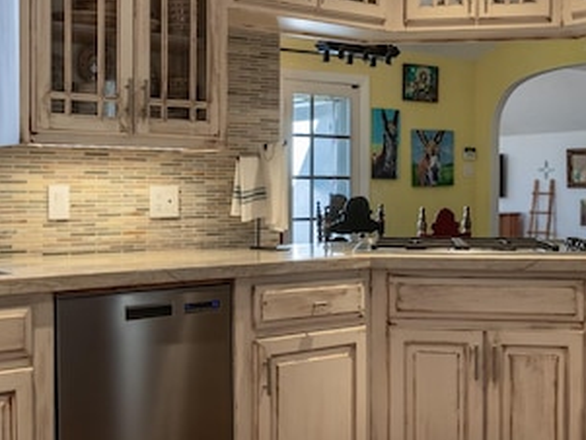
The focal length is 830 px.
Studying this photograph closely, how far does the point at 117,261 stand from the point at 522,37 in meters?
1.81

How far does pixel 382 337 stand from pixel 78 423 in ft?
3.63

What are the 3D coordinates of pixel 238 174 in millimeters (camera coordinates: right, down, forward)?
(-207, -172, 3122)

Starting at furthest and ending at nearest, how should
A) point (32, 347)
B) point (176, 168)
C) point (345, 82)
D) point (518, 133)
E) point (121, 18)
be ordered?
point (518, 133) → point (345, 82) → point (176, 168) → point (121, 18) → point (32, 347)

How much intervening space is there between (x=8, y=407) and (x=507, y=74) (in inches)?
279

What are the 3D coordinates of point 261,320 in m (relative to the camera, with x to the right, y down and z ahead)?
(-0.10, 0.32, 2.63)

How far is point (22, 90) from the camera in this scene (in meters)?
2.42

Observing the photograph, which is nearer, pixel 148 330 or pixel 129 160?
pixel 148 330

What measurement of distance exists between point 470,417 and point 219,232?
1.14m

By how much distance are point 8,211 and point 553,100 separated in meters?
10.5

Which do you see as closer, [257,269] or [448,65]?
[257,269]

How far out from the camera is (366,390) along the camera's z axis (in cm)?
288

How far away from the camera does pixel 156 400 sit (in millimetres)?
2409

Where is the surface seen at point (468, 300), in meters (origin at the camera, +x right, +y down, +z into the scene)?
(0.59, 0.27, 2.84)

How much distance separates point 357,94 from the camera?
24.5 feet

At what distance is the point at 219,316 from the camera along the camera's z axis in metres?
2.54

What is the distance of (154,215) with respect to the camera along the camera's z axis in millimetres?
3032

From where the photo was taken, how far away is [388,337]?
289 centimetres

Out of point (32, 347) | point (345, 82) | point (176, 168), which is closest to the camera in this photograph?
point (32, 347)

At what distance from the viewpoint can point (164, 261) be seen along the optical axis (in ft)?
8.45

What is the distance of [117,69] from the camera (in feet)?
8.47

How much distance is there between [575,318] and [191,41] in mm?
1563
